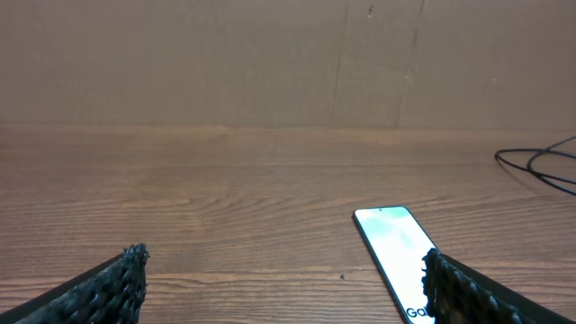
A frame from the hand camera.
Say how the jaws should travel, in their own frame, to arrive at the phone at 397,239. Move 125 mm to the right, 154 mm down and 191 mm forward.
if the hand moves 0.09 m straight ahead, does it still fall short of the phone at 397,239 Yes
